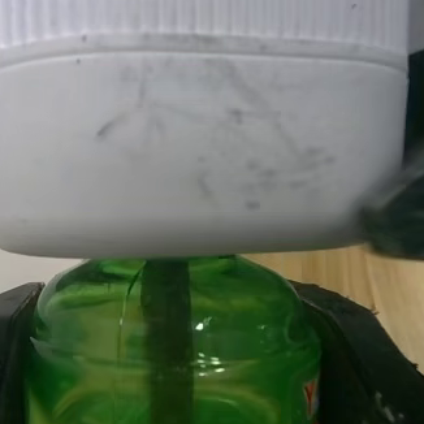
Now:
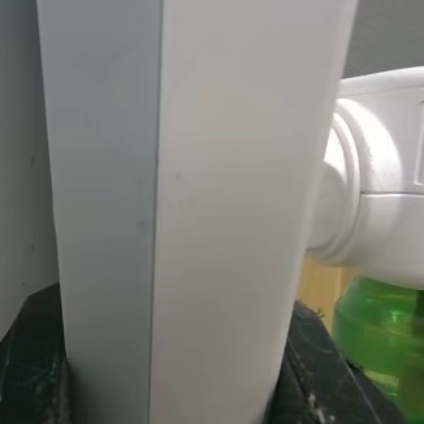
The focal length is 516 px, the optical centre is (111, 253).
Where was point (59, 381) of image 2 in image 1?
on the gripper
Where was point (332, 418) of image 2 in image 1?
on the gripper
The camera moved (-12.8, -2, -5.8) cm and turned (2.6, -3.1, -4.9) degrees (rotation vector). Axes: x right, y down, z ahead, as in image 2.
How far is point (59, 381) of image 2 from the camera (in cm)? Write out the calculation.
Match in image 1: it moves with the camera, so can't triangulate
Estimated depth ≈ 6.5 cm
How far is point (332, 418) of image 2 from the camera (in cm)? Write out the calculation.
Match in image 1: it moves with the camera, so can't triangulate
Estimated depth ≈ 5.9 cm
